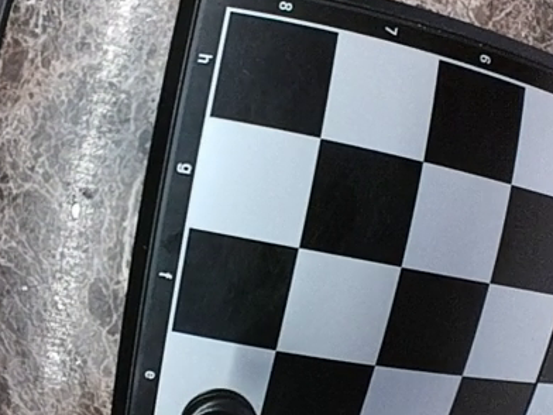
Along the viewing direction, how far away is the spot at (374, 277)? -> 14.0 centimeters.
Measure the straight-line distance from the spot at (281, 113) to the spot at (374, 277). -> 5.4 centimeters.
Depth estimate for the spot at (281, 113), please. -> 13.4 centimeters.
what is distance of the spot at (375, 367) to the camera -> 14.2 centimeters.
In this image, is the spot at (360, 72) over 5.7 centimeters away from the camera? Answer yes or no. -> Yes.
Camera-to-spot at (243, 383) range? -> 14.0 centimeters.
